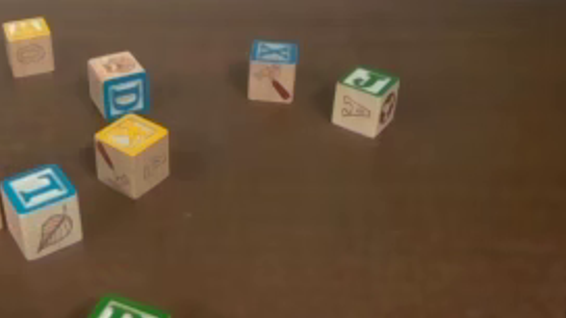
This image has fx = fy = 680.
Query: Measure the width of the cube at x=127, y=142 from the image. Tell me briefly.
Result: 4.0 centimetres wide.
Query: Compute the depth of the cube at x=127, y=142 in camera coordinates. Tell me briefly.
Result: 36.7 centimetres or so.
